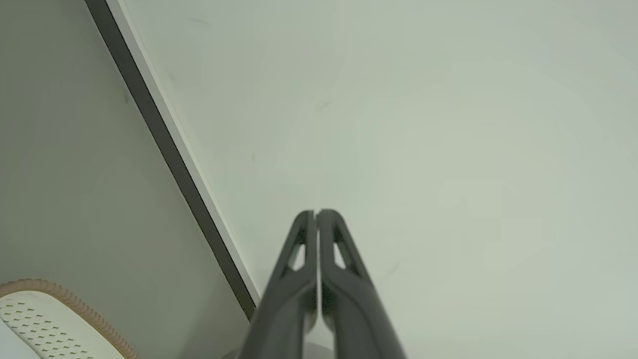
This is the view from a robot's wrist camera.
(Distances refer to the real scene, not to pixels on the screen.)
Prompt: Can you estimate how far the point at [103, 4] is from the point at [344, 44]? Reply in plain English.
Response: The distance separating the point at [344, 44] and the point at [103, 4] is roughly 44.2 cm.

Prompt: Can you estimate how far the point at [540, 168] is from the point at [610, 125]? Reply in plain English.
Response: The distance separating the point at [610, 125] and the point at [540, 168] is roughly 13.4 cm.

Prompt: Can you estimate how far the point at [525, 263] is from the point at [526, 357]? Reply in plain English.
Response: The distance separating the point at [526, 357] and the point at [525, 263] is roughly 33.1 cm.

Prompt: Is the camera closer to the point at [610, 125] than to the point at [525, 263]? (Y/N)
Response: Y.

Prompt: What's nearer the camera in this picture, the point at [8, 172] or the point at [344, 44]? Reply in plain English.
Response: Weighing the point at [8, 172] against the point at [344, 44] for camera distance, the nearer is the point at [8, 172].

